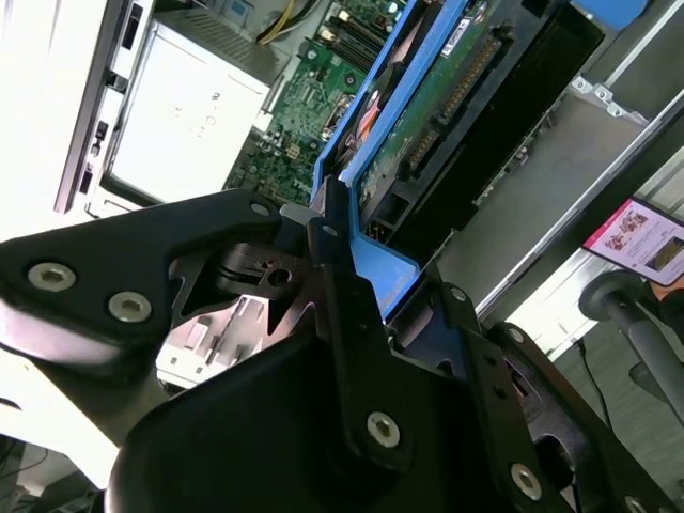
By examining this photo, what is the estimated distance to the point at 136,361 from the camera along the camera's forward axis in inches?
2.68

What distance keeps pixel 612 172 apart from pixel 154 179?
1.094 ft

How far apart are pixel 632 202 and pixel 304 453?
1.786ft

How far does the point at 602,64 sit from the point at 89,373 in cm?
34.2

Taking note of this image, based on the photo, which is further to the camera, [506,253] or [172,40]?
[506,253]

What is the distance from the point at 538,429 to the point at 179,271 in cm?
9.6

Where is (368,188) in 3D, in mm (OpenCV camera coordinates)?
(10, -23, 151)

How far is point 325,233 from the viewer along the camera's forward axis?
0.382 feet

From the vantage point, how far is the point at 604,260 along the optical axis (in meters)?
0.537

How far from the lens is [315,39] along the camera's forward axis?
0.389 meters

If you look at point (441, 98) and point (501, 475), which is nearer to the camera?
point (501, 475)

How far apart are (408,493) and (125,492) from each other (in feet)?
0.134

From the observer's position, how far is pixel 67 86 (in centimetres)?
26.4

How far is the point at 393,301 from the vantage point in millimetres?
136

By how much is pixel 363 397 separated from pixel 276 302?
0.049 meters

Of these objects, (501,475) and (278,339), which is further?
(278,339)

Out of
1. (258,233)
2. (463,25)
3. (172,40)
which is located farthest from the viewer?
(172,40)

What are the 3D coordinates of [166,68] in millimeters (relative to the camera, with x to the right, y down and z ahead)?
(-113, -119, 271)

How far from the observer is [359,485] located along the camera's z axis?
0.063 m

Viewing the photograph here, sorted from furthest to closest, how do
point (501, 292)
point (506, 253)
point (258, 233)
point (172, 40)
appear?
point (506, 253) > point (501, 292) > point (172, 40) > point (258, 233)

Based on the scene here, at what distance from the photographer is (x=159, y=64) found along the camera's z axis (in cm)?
27.0

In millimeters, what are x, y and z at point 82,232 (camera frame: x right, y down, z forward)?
(-48, -4, 78)

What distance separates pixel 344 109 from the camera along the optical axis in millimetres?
420
